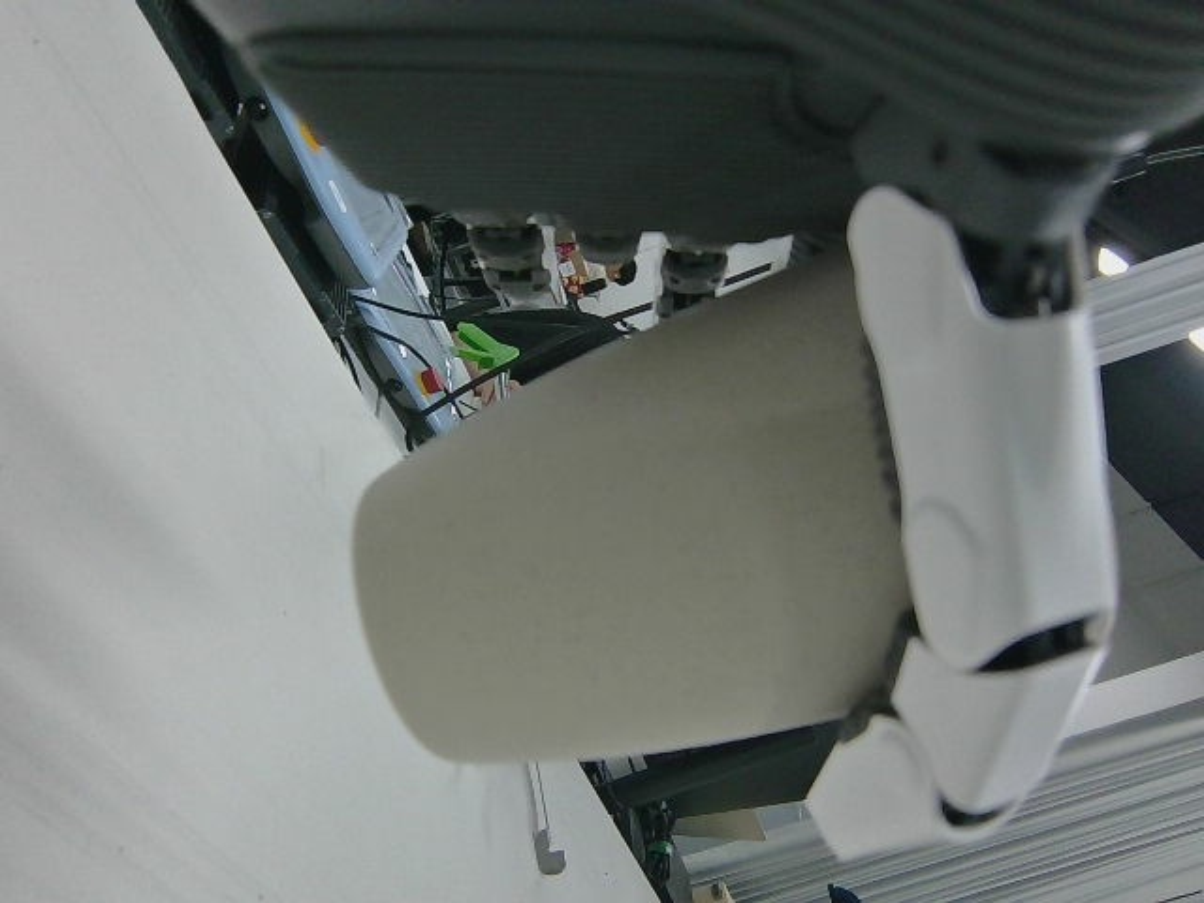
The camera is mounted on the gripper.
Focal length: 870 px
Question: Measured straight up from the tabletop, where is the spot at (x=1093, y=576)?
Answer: 24 cm

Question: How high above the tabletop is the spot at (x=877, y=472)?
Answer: 23 cm

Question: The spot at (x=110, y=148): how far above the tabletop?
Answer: 0 cm

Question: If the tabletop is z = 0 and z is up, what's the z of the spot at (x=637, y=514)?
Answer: 20 cm

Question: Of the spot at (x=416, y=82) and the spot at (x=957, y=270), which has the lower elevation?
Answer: the spot at (x=416, y=82)

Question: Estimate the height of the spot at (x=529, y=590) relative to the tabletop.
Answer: 18 cm

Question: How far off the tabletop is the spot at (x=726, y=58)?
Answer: 22 cm

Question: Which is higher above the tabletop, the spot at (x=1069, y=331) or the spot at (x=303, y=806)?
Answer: the spot at (x=1069, y=331)

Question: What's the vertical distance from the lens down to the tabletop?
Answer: 21 cm

